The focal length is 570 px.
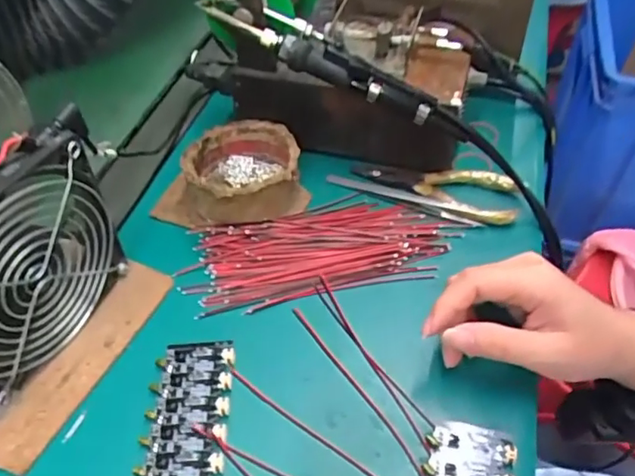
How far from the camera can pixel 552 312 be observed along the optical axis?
30.5 centimetres

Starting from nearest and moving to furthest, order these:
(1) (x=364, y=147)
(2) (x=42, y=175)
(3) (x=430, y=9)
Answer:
1. (2) (x=42, y=175)
2. (1) (x=364, y=147)
3. (3) (x=430, y=9)

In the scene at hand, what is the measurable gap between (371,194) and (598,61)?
28.68 inches

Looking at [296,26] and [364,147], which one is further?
[364,147]

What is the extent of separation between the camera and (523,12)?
48.4 cm

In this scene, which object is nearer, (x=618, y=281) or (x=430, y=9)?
(x=430, y=9)

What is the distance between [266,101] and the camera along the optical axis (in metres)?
0.455

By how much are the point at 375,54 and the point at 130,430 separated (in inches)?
12.82

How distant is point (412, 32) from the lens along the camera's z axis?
44.3 centimetres

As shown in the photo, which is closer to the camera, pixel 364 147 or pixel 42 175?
pixel 42 175

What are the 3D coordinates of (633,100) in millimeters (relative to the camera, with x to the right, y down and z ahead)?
(475, -207, 844)

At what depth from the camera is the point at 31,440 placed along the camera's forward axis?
0.323 m

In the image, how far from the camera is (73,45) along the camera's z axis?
21.73 inches

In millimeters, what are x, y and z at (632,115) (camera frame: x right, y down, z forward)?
(485, -189, 867)

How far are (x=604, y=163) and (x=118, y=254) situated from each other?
0.864 meters

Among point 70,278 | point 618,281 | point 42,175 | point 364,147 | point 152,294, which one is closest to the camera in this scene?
point 42,175

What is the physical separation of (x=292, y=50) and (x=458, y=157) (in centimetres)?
16.6

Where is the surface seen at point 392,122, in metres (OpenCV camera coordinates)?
(0.055, -0.085, 0.419)

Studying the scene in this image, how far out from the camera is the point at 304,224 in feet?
1.373

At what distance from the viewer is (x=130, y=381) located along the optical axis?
34.2 centimetres

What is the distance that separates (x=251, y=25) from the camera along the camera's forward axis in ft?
1.352

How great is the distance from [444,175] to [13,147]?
0.300 metres

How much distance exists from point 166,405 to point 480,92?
0.384m
